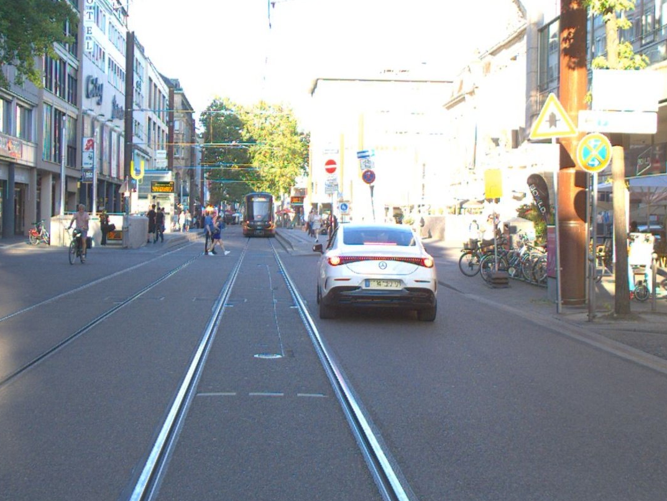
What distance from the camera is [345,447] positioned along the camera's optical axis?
690 centimetres

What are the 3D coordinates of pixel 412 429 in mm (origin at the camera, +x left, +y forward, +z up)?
(-583, 7530, -1261)

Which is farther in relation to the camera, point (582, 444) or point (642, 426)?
point (642, 426)

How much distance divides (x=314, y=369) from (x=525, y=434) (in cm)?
349

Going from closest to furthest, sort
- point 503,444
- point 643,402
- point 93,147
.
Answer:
point 503,444
point 643,402
point 93,147

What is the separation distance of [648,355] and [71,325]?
778 centimetres

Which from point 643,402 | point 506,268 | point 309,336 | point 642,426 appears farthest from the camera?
point 506,268

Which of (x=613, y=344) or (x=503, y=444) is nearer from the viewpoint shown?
(x=503, y=444)

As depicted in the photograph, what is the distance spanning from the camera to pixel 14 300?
1779 cm

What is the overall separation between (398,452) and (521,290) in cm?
1615

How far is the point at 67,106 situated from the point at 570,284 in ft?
176

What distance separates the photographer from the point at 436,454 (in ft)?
22.2

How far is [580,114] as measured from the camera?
52.1 ft

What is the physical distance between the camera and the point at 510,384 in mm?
9743

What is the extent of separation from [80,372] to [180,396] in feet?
5.05

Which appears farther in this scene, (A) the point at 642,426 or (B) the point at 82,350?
(B) the point at 82,350

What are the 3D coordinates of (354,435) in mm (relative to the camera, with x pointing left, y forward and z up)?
(-149, 7358, -1278)

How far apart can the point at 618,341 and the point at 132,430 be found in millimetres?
8476

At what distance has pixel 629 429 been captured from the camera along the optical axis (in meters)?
7.82

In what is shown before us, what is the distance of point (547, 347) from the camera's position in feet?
41.7

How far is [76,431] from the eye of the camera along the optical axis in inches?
282

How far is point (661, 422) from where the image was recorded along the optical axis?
8.17m

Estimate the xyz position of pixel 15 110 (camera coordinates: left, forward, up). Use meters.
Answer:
(17.26, 53.63, 7.24)
